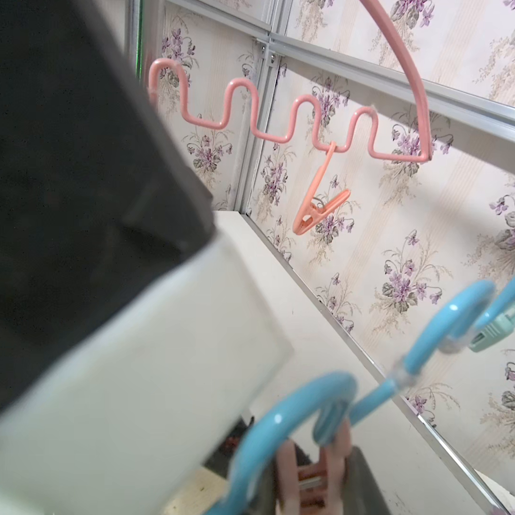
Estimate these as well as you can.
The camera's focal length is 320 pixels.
Q1. tool tip to the pink clip at column 310, row 486, distance please
(Unit: mm) Digits only.
A1. 9

